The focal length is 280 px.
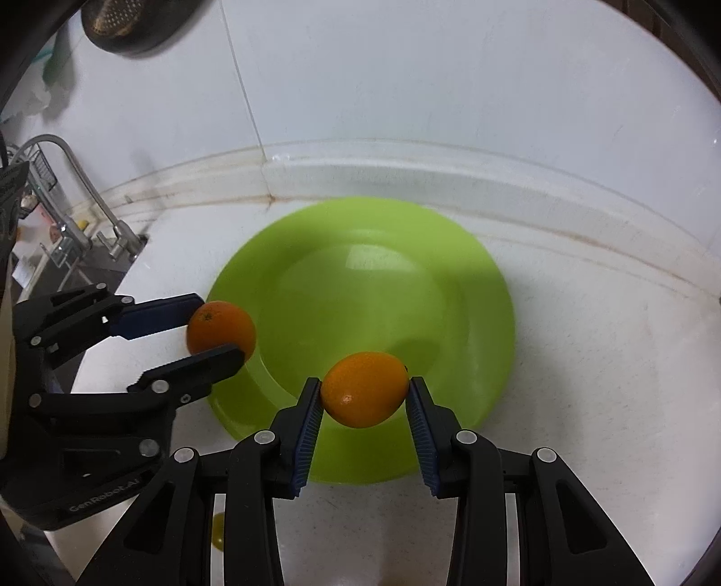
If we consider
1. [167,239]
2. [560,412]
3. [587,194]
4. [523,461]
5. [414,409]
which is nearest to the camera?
[523,461]

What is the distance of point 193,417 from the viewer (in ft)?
0.53

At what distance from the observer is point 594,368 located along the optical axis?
153 millimetres

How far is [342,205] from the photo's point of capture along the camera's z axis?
232 mm

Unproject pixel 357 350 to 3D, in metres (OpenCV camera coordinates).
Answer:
(-0.005, 0.026, 0.177)

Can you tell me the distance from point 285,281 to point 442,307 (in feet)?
0.40

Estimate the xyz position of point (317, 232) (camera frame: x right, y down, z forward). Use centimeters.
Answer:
(-3.9, -6.6, 22.6)

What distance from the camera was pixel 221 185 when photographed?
28.0 centimetres

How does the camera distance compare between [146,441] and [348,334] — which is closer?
[146,441]

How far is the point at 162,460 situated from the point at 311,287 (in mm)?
160

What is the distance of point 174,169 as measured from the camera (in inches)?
10.90

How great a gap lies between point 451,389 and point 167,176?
42.4cm

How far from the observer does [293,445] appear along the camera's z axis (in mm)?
72

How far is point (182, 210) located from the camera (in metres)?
0.31

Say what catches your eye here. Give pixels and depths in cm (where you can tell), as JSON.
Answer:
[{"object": "curved chrome tap", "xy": [83, 180]}, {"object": "white speckled stone countertop", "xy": [586, 383], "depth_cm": 14.9}, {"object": "white tiled wall", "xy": [406, 81], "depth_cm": 16.3}, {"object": "oval orange", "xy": [365, 389], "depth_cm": 10.3}]

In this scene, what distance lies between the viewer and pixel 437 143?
20.7 centimetres

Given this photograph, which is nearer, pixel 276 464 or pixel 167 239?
pixel 276 464

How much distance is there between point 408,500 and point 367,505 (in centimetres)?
2.3
